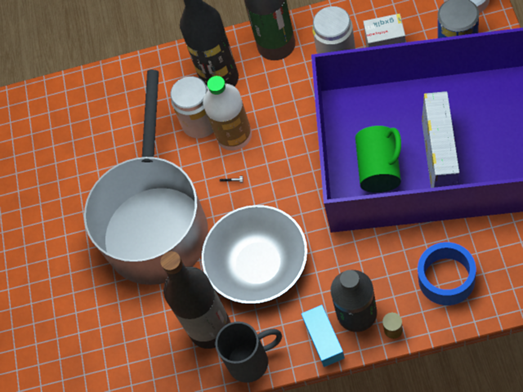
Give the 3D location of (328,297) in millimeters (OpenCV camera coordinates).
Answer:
(115, 175, 1863)

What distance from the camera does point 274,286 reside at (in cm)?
187.7

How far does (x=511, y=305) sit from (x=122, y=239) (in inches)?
27.55

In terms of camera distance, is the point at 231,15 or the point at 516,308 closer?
the point at 516,308

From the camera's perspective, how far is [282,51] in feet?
6.805

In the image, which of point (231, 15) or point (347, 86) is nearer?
point (347, 86)

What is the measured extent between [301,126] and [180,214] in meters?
0.280

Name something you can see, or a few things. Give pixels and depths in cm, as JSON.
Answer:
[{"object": "mug", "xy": [241, 346], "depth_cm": 184.3}, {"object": "block", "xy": [323, 336], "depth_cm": 179.5}]

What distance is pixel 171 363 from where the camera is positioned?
72.95 inches

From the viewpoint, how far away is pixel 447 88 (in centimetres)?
200.7

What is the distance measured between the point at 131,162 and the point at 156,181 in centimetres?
8.3

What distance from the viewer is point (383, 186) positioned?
1.912 m

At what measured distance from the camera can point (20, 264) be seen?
1983 mm

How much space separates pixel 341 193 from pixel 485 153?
0.266 m

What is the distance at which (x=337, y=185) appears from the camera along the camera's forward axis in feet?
6.404

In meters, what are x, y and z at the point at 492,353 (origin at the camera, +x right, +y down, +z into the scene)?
(0.569, 0.387, 2.660)

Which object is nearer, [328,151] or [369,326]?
[369,326]

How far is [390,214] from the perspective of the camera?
1.861 m
